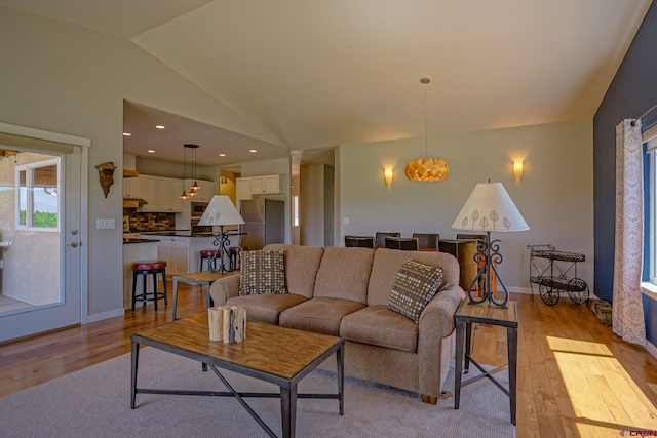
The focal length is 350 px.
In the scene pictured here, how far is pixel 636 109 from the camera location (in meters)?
3.21

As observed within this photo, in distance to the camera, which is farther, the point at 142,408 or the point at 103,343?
the point at 103,343

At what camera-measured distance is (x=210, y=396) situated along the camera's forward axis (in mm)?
2205

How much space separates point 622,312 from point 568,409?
172cm

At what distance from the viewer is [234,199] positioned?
9719 millimetres

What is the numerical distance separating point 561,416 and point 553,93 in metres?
3.92

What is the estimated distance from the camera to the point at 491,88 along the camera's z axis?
4.46 meters

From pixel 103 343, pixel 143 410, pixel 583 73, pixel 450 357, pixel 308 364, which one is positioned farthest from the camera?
pixel 583 73

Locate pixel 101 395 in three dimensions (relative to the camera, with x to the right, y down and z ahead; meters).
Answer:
(-1.45, 1.13, 2.21)

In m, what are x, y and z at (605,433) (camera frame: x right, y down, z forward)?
(1.50, 1.16, 1.88)

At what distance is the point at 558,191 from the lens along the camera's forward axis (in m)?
5.05

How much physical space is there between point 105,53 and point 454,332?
177 inches

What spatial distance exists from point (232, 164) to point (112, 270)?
509cm

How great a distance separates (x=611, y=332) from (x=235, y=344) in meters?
3.69

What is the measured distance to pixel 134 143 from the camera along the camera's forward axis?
21.1ft

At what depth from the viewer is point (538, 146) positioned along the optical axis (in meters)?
5.16

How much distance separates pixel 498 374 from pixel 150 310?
12.6ft

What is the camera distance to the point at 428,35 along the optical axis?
146 inches

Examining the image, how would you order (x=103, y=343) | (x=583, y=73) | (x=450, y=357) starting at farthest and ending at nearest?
(x=583, y=73) → (x=103, y=343) → (x=450, y=357)

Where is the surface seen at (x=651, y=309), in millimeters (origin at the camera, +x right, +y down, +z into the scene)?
(2792, 781, 2998)

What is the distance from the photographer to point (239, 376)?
246cm

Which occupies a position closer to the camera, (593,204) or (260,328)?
(260,328)

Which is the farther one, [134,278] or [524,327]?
[134,278]
